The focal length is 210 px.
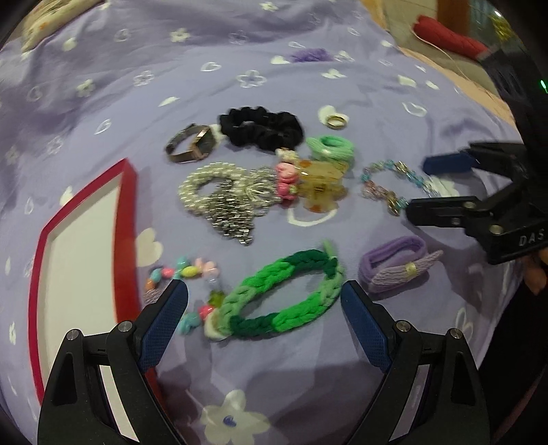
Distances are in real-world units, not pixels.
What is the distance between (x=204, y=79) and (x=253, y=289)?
0.372m

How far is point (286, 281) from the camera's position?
0.127 meters

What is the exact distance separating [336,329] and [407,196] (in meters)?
0.119

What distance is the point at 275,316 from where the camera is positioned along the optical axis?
106 mm

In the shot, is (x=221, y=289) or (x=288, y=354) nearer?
(x=288, y=354)

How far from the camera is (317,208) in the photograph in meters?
0.152

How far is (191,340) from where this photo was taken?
0.115 metres

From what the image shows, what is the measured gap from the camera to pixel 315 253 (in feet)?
0.400

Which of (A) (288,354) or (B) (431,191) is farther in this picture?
(B) (431,191)

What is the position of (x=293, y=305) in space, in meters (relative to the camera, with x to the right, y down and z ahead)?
(0.016, 0.044, 0.110)

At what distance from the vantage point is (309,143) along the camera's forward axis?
0.570 ft

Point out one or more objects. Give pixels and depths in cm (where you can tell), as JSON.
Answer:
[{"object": "purple hair tie", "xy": [397, 262]}, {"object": "green braided bracelet", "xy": [284, 296]}, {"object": "pearl bracelet", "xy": [205, 186]}, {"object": "colourful bead bracelet", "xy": [181, 274]}, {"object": "watch", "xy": [193, 147], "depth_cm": 20.0}, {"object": "patterned pillow", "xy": [51, 17]}]

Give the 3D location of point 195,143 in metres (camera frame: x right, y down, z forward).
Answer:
(-0.071, -0.083, 0.199)

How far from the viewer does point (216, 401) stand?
89mm

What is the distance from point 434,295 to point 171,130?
0.325 meters

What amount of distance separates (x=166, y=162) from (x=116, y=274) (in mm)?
146

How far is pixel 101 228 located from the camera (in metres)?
0.188

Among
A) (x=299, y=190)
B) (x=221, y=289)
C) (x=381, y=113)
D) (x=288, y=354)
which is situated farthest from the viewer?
(x=381, y=113)
